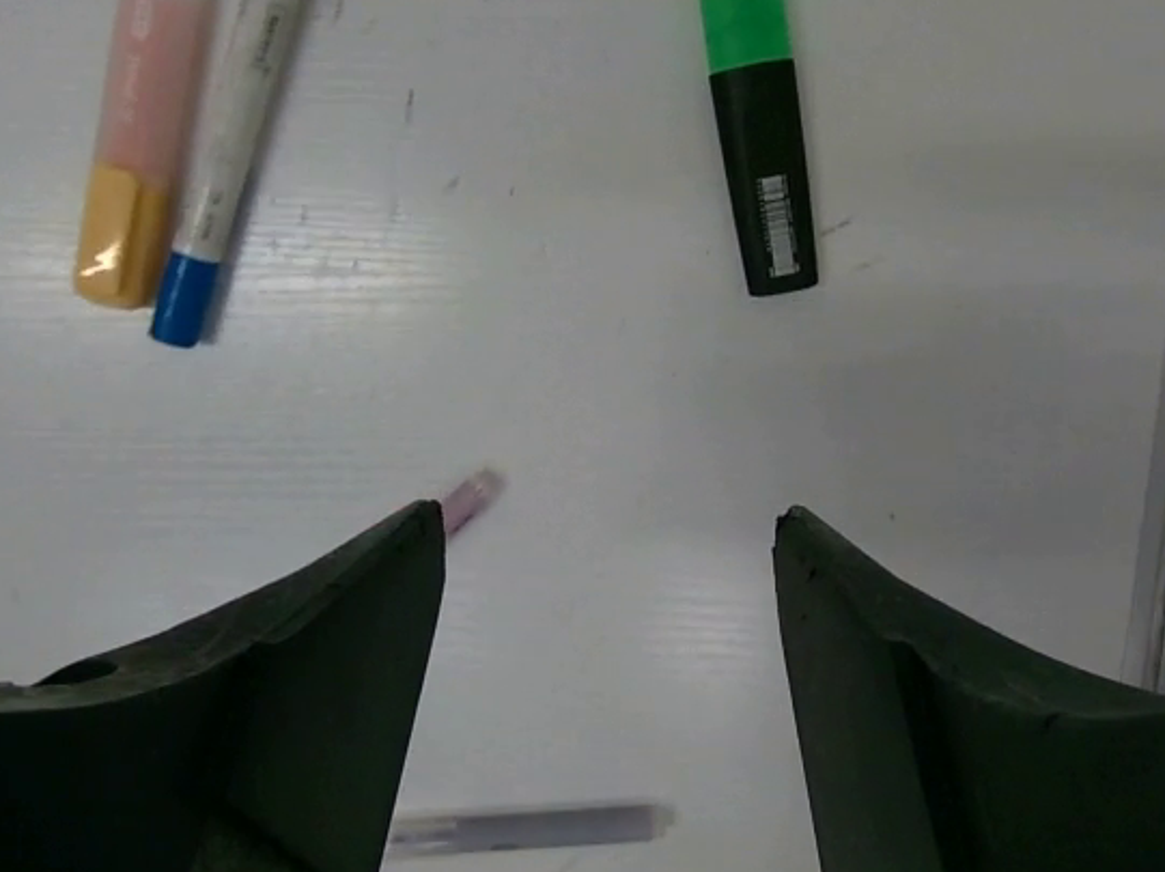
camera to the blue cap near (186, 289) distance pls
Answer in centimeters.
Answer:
27.4
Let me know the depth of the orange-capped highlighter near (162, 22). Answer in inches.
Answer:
10.5
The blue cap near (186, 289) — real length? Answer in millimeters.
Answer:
30
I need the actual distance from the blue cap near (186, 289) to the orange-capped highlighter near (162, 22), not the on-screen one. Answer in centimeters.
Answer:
8.5
